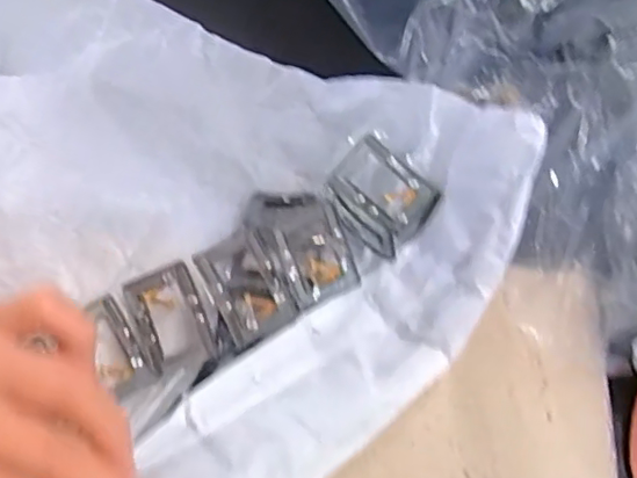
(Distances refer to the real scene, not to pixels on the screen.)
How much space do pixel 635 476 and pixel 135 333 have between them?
0.226 m

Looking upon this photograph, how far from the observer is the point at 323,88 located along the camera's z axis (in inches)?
14.38

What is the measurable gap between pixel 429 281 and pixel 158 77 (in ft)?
0.606

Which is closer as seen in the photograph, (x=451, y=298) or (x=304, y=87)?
(x=451, y=298)

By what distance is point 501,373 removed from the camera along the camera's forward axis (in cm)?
29.0

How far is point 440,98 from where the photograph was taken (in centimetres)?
30.8

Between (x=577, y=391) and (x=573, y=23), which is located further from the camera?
(x=573, y=23)

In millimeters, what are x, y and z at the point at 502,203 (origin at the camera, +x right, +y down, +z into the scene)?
(73, -14, 271)

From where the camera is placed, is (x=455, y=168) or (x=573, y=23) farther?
(x=573, y=23)

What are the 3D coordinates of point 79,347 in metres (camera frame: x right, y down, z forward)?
(-0.079, 0.036, 0.227)

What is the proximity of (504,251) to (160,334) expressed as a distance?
145mm

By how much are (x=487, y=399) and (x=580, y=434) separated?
0.131 feet

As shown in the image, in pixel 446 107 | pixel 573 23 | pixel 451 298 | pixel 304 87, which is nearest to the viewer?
pixel 451 298

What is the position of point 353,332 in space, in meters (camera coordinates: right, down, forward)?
(0.014, 0.038, 0.278)

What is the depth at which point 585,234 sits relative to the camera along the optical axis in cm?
30.1

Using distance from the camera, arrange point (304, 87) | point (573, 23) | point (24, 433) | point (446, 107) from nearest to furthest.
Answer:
point (24, 433) → point (446, 107) → point (573, 23) → point (304, 87)

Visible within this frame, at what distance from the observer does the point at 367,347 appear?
0.272 meters

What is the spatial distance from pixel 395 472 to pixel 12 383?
14.5 centimetres

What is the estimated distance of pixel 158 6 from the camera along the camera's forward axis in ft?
1.284

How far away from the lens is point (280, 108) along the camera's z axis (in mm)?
366

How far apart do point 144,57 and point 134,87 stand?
2.6 centimetres

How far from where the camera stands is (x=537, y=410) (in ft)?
0.933

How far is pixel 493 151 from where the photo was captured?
0.912 ft
